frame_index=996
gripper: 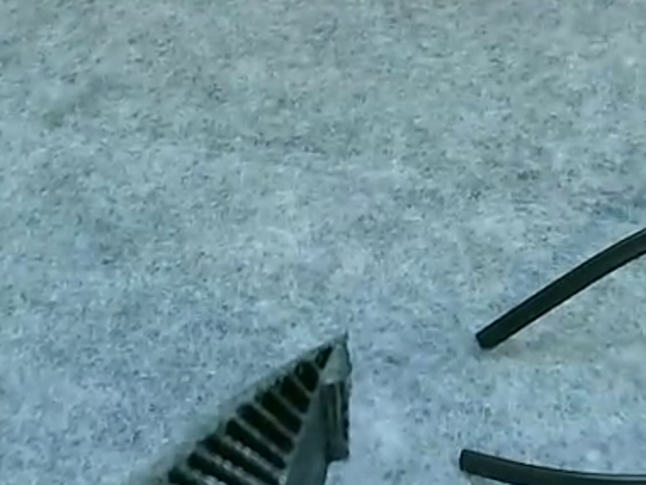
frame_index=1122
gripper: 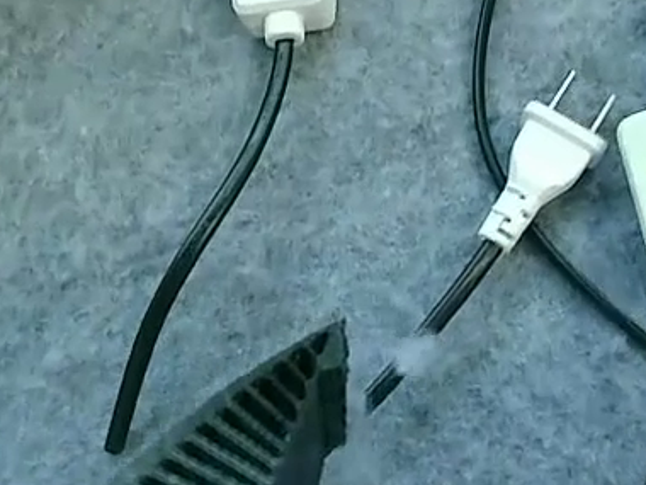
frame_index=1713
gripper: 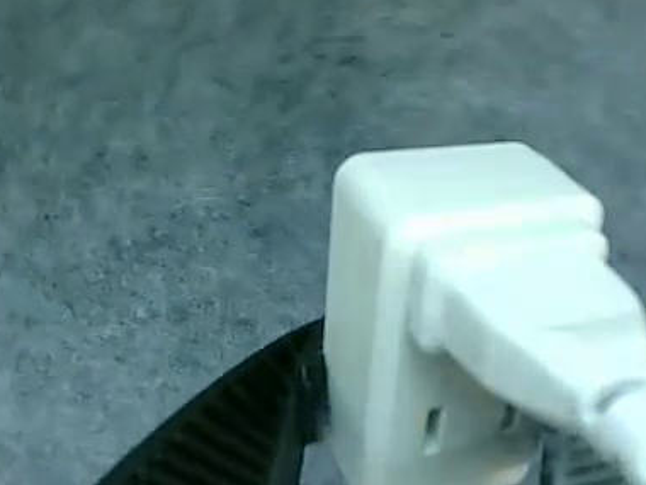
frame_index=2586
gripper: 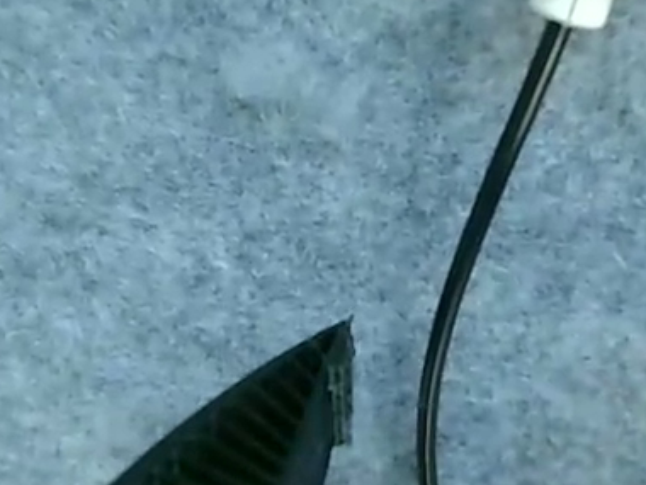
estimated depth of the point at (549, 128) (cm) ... 11.5
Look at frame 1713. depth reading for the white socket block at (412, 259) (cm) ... 9.8
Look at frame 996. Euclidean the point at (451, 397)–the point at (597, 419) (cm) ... 3.5
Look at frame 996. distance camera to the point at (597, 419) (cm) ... 18.0
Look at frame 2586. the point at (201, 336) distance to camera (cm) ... 13.8
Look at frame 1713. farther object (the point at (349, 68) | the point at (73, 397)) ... point at (73, 397)
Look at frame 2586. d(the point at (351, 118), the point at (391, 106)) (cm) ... 0.7
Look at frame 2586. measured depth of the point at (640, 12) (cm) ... 10.7
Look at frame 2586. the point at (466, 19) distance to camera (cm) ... 11.1
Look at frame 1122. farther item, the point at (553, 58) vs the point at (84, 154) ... point at (84, 154)
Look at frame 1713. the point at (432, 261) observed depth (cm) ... 9.5
